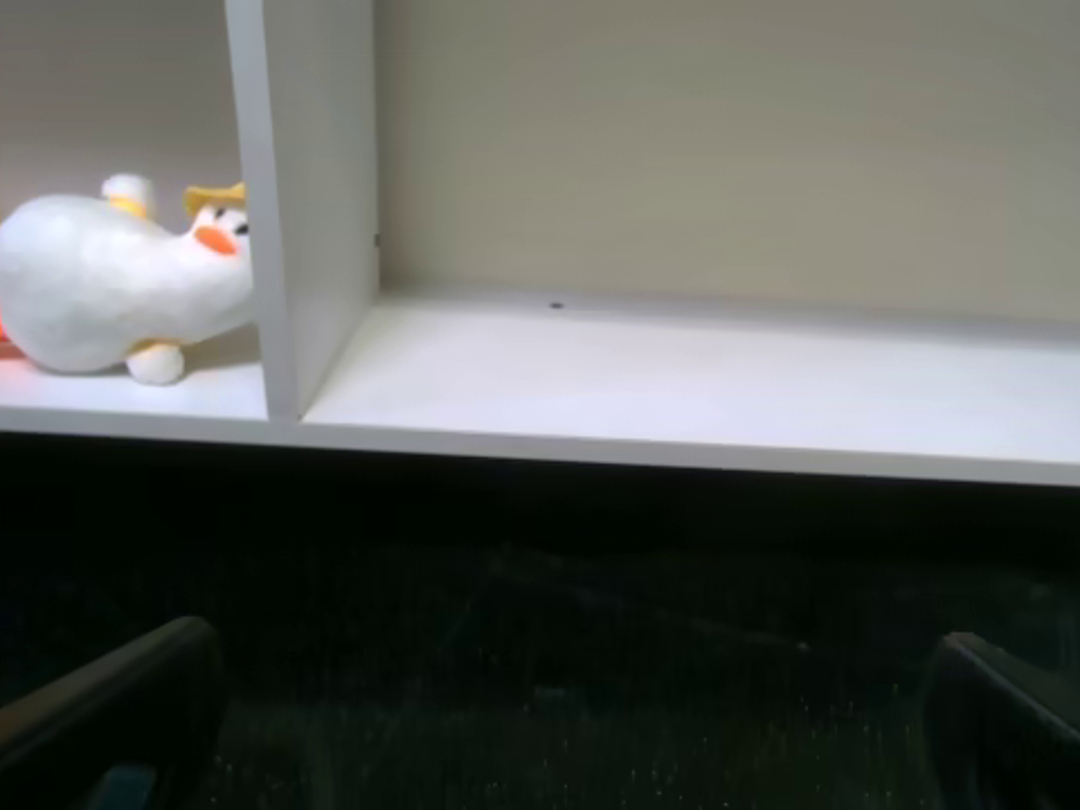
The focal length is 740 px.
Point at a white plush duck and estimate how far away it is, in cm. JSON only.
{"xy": [115, 291], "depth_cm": 31.5}
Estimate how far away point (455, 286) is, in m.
0.505
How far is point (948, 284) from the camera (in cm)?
52.0
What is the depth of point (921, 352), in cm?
46.1
